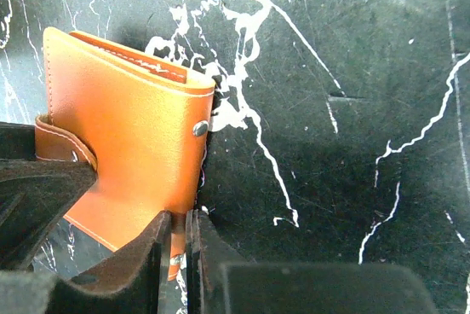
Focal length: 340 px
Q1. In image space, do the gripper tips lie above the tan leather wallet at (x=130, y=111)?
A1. Nope.

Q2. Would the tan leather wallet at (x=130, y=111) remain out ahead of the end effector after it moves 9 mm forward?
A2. Yep.

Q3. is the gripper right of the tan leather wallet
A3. Yep.

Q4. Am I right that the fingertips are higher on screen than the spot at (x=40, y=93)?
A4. Nope.

